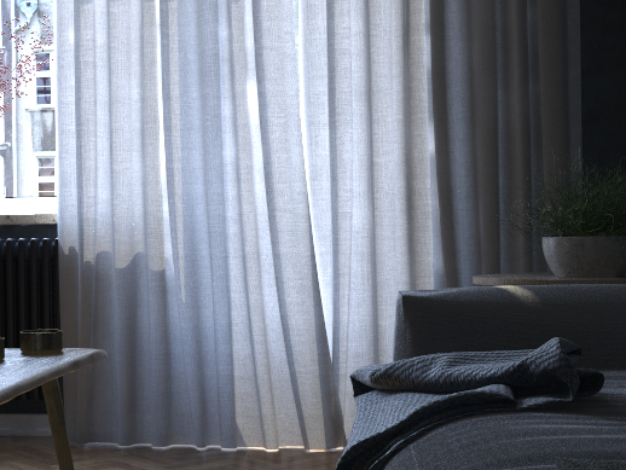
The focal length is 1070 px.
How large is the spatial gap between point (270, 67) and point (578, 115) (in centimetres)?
106

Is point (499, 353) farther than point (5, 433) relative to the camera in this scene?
No

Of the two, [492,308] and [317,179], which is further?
[317,179]

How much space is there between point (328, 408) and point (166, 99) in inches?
47.8

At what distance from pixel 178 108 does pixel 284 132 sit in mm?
385

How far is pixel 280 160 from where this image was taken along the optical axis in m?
3.70

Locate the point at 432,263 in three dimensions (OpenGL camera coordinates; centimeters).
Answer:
(40, -10, -371)

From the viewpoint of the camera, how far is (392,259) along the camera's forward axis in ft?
12.2

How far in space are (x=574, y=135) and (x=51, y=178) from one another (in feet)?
6.48

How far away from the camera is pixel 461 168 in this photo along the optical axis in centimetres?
373

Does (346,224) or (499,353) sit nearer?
(499,353)

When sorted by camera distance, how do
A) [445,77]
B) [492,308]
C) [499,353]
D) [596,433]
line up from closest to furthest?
[596,433] < [499,353] < [492,308] < [445,77]

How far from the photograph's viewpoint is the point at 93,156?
12.3ft

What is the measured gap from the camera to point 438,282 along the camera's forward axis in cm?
375

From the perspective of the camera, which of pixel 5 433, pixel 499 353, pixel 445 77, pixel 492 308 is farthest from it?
pixel 5 433

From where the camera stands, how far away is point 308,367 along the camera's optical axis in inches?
145

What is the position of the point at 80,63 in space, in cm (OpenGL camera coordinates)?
(-83, 61, -375)

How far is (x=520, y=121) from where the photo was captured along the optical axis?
12.1 ft

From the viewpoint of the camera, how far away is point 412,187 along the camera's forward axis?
12.2 feet

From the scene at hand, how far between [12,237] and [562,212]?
207cm

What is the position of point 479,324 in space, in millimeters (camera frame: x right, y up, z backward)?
(383, -208, -2555)

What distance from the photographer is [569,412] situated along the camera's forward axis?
6.19 ft

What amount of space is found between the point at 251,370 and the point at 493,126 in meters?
1.17
